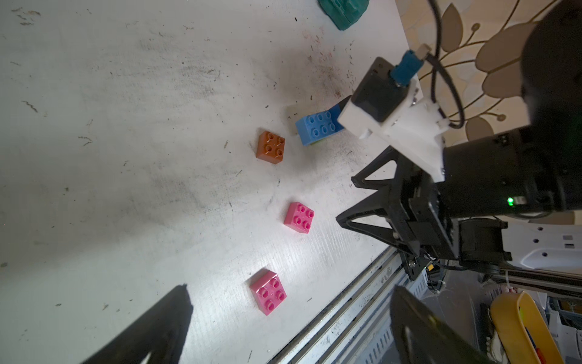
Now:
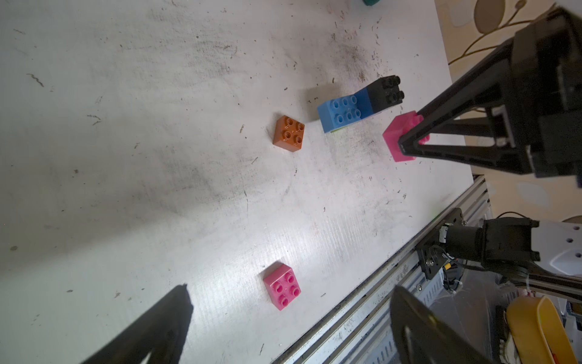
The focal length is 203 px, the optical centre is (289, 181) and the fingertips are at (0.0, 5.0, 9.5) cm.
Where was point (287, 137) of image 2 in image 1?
[269, 150]
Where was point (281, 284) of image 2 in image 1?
[267, 289]
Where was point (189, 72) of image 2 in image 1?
[176, 94]
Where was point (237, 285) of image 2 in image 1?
[224, 293]
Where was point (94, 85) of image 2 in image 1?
[85, 109]
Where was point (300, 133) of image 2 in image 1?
[281, 146]
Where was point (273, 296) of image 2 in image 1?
[259, 302]
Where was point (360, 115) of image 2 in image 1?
[335, 128]
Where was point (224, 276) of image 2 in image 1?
[211, 284]
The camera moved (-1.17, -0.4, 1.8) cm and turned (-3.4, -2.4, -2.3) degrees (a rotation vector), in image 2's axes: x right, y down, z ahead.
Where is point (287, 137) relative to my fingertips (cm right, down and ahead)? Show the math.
Same point in image 1: (269, 150)
Lens distortion: small
Corrected for the turn = (269, 150) rotated by (3.4, 2.4, 2.3) degrees = (279, 137)
Disparity in x = 279 - 287 = -8 px, too small to triangulate
Estimated depth ≈ 24.5 cm
Right of the camera ≈ -0.3 cm
Down from the camera ≈ -5.0 cm
From the fingertips = (right, down, depth) - fingertips = (-0.3, -5.0, 24.5) - (0.0, 5.0, 9.5) = (-0.3, -10.0, 15.0) cm
If I closed now, would that point be between the fingertips? no
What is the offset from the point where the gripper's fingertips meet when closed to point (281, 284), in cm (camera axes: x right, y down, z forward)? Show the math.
Same point in image 1: (267, 289)
Lens distortion: small
Corrected for the turn = (267, 289) rotated by (3.4, 2.4, 2.3) degrees = (272, 273)
Disparity in y = 273 - 284 = -11 px
Pixels from centre = 273 - 181 = 92 px
Depth = (focal length × move down - pixels from centre × move ahead) / disparity = (203 × (-0.4) - 92 × 1.8) / (-11) = (-81.2 - 165.6) / (-11) = -246.8 / (-11) = 22.4 cm
Right of the camera ≈ -0.9 cm
Down from the camera ≈ 10.6 cm
From the fingertips = (right, down, depth) - fingertips = (-0.9, 10.6, 22.4) - (0.0, 5.0, 9.5) = (-0.9, 5.6, 12.9) cm
If I closed now, would that point be between the fingertips? no
